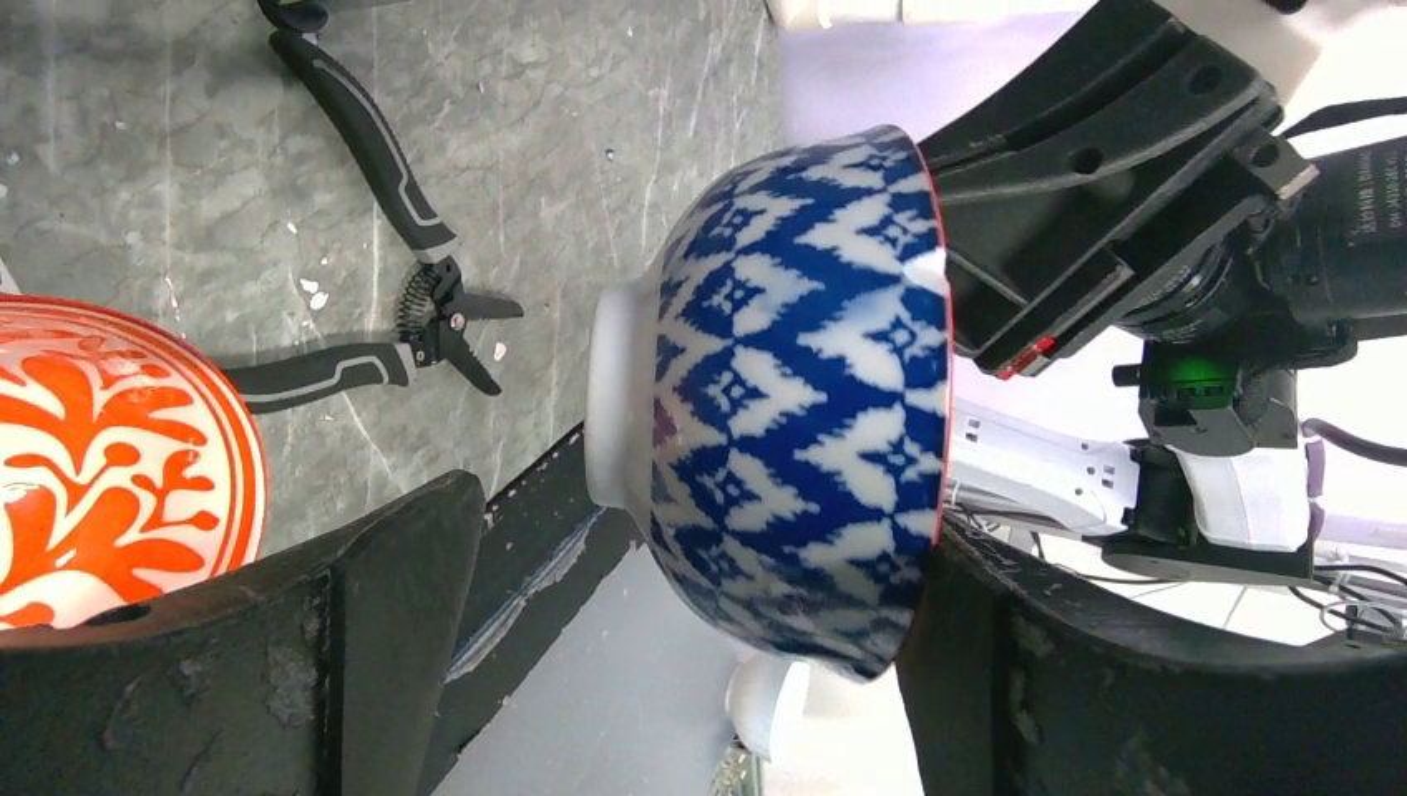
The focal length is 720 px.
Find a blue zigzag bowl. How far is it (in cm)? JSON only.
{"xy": [774, 347], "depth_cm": 11.0}
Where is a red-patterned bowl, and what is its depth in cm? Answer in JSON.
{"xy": [133, 480], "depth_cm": 18.9}
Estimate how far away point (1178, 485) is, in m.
0.488
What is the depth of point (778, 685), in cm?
74.7
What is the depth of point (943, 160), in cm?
19.1
